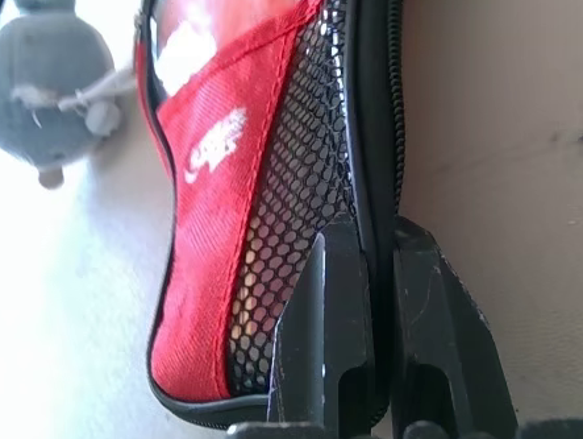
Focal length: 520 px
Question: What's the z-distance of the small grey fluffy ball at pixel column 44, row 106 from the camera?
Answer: 0.26 m

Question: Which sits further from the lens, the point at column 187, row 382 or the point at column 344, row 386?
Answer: the point at column 187, row 382

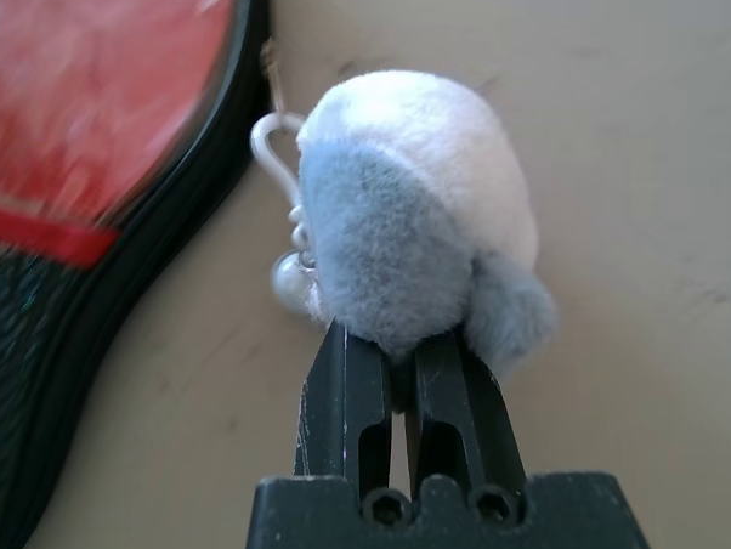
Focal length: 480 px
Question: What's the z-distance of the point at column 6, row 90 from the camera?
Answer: 0.16 m

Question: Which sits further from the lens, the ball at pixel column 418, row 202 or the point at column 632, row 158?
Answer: the point at column 632, row 158

